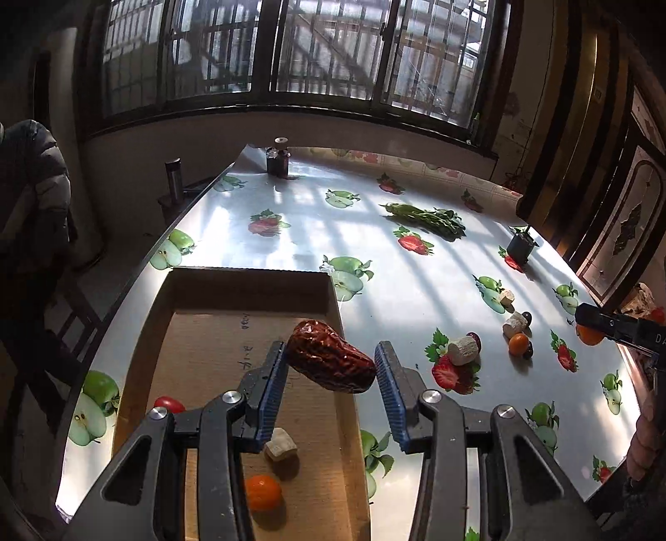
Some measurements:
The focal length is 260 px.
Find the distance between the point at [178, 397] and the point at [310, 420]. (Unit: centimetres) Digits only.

13.1

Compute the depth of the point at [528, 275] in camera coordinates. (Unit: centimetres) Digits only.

44.8

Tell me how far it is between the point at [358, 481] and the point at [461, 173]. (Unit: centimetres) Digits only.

75.6

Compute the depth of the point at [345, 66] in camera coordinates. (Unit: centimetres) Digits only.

99.2

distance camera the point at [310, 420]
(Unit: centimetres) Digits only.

20.9

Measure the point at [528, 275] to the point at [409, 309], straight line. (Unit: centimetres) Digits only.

35.8

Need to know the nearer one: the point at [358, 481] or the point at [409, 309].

point at [358, 481]

